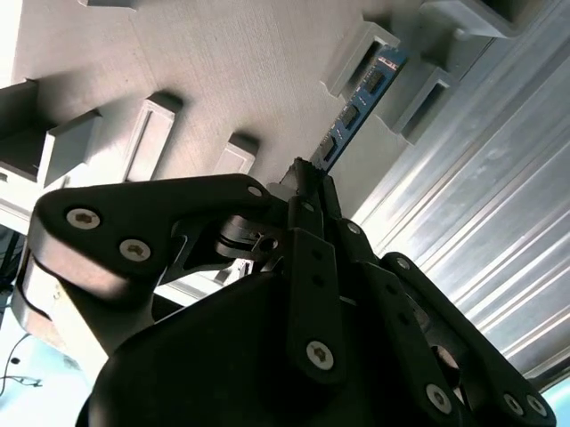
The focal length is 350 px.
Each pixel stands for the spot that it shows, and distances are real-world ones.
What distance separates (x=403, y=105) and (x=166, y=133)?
124 millimetres

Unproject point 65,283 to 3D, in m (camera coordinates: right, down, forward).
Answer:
(-0.046, 0.015, 0.074)

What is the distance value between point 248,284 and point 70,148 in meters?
0.152

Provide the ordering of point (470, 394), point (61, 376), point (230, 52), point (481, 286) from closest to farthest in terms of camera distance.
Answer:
point (470, 394) < point (230, 52) < point (481, 286) < point (61, 376)

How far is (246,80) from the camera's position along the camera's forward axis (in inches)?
7.28

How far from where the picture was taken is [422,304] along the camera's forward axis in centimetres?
11.1

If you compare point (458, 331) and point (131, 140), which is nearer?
point (458, 331)

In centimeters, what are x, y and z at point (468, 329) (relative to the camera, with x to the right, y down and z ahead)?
(5.5, 3.6, 10.5)

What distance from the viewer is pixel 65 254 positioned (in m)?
0.071

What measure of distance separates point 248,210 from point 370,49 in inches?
3.83

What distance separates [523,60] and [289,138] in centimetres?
12.8

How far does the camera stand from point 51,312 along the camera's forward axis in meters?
0.080

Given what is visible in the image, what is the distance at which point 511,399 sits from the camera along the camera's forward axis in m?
0.084

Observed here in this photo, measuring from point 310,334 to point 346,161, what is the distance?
0.492 ft

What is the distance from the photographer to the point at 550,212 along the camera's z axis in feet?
0.738

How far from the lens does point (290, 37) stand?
174mm

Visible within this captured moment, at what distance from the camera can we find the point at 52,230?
0.232 feet

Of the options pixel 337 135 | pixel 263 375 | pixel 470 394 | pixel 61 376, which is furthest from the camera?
pixel 61 376

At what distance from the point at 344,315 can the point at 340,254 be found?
0.093ft

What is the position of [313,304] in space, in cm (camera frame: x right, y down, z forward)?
(0.6, 2.1, 7.8)

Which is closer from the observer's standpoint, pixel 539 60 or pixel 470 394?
pixel 470 394

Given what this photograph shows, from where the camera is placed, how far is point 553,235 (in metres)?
0.234
